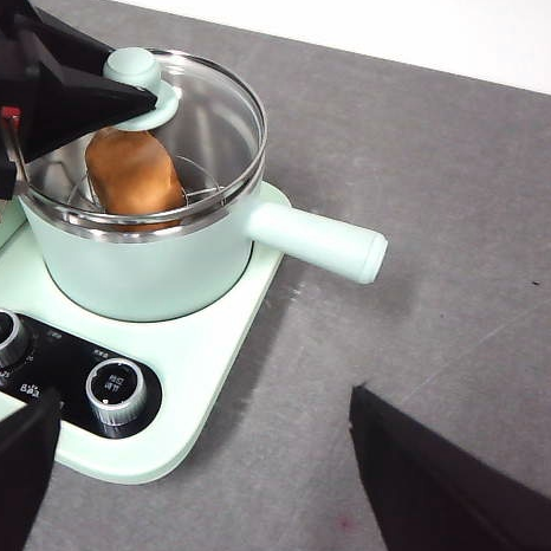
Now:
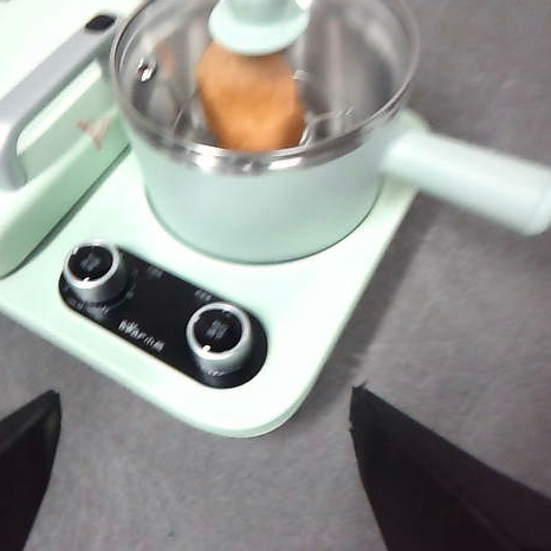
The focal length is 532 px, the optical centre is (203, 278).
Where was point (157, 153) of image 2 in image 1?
[53, 224]
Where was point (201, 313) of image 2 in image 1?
[98, 369]
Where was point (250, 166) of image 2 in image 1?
[137, 233]
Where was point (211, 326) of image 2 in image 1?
[107, 380]
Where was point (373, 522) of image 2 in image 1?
[264, 550]
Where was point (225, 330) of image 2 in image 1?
[121, 382]
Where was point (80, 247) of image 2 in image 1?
out of view
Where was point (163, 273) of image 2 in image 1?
[62, 335]
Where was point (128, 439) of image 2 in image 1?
hidden
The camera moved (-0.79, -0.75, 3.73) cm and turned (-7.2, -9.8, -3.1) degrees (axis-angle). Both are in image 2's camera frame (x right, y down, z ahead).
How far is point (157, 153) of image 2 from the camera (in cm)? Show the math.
Same point in image 1: (53, 224)
Lens distortion: small
Corrected for the turn = (53, 224) rotated by (7.2, 9.8, 3.1) degrees = (150, 152)
Disparity in x = 150 - 157 = -7 px, too small to triangulate
Depth ≈ 26.6 cm
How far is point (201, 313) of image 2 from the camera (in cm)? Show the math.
Same point in image 1: (98, 369)
Lens distortion: small
Corrected for the turn = (98, 369) rotated by (7.2, 9.8, 3.1) degrees = (188, 297)
Disparity in y = 297 - 313 = -16 px
Pixels from centre = 297 - 278 = 19 px
Depth = (focal length * move down - pixels from centre * move ahead) / disparity = (532 * (-0.75) - 19 * 3.73) / (-16) = (-399 - 70.87) / (-16) = -469.87 / (-16) = 29.4 cm
